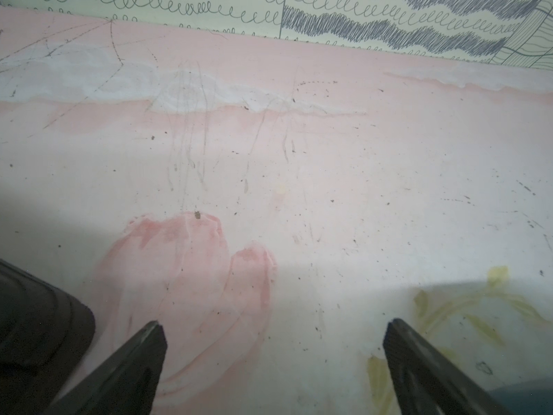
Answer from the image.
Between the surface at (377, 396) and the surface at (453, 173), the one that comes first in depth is the surface at (377, 396).
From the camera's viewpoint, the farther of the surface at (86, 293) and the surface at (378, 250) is the surface at (378, 250).
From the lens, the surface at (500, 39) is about 41.3 centimetres away.
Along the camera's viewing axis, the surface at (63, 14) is 28.7 centimetres out.
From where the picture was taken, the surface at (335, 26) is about 36.6 centimetres away.
